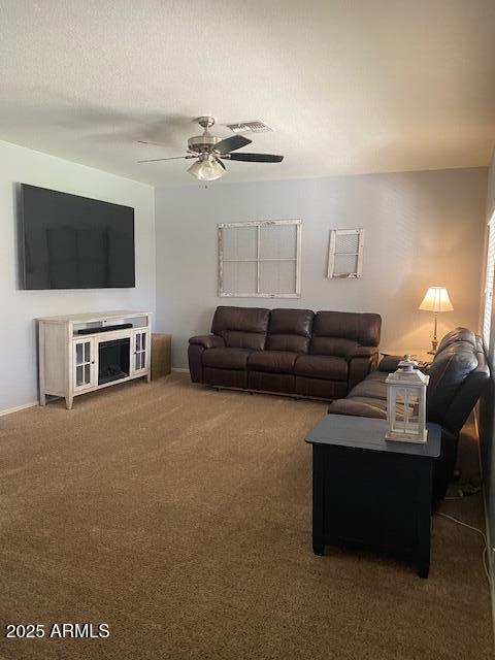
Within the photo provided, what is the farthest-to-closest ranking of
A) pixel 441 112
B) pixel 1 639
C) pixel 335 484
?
pixel 441 112 > pixel 335 484 > pixel 1 639

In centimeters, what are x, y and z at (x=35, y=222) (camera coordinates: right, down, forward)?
(-202, -103, 468)

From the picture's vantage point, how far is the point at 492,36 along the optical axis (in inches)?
94.1

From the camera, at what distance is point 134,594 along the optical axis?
202 cm

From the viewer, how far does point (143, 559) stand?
7.46 feet

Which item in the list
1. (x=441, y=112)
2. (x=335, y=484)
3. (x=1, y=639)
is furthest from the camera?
(x=441, y=112)

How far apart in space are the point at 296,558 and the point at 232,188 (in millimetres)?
4887

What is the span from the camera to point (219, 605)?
1.96 m

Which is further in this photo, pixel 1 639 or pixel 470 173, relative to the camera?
pixel 470 173

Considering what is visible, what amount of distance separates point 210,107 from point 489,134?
2.28 m

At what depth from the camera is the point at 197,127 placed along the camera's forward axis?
3.88m

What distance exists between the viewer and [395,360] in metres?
4.71

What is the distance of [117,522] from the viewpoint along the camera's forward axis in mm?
2604

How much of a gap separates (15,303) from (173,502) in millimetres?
2829

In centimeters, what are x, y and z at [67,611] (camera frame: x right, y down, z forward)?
(-70, 110, 192)

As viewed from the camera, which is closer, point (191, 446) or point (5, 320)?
point (191, 446)

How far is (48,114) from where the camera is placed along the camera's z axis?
3.65 m

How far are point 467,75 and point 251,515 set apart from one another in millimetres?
2802

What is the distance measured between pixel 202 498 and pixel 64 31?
2.59 metres

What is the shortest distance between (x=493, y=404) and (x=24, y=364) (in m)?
4.08

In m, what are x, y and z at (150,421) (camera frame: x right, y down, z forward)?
(-0.87, 0.81, 4.38)

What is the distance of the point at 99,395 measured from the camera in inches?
209

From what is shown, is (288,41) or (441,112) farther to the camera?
(441,112)
